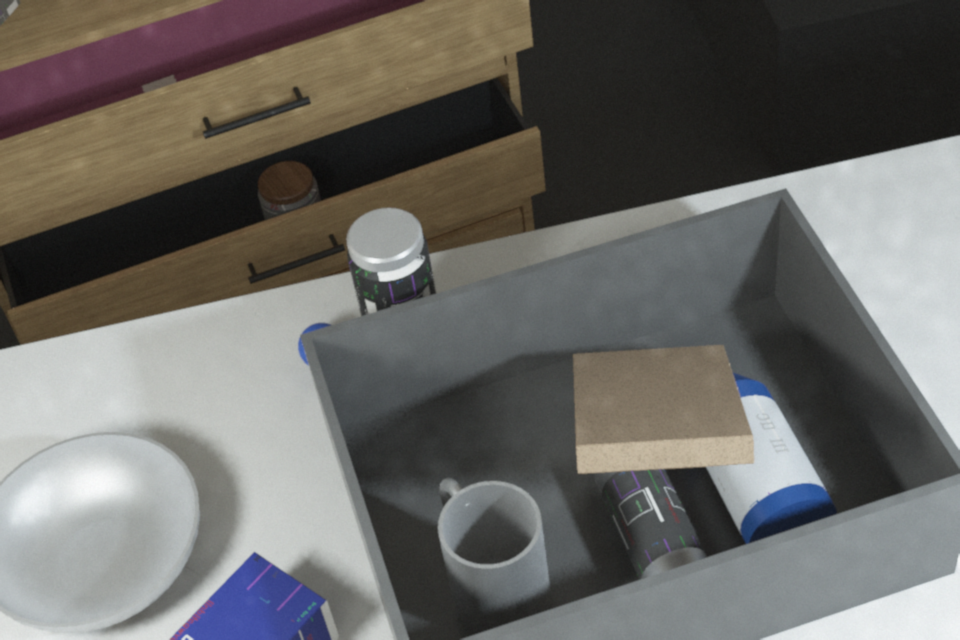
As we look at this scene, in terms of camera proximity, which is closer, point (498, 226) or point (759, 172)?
point (498, 226)

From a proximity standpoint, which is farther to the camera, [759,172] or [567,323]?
[759,172]

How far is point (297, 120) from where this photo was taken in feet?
6.786

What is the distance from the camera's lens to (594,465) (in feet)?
3.365

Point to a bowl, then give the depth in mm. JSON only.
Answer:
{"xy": [93, 531], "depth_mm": 1223}

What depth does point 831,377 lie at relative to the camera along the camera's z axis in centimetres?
123.7

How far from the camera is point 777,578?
3.449 feet

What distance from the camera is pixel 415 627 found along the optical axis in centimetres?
113.9

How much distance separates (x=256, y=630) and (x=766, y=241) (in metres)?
0.509

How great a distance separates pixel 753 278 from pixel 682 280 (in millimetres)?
68

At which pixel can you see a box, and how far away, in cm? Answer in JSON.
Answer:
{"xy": [658, 410], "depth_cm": 107.2}

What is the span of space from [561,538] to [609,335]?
192 mm

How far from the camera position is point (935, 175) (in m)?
1.391

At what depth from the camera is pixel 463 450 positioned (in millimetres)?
1240

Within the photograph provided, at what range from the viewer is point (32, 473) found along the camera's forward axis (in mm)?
1224

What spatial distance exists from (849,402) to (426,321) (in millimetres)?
336

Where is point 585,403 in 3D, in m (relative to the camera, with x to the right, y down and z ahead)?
(0.074, 0.059, 1.097)

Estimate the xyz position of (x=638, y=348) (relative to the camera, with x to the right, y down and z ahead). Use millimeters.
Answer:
(132, 24, 1291)

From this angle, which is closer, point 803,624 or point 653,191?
point 803,624
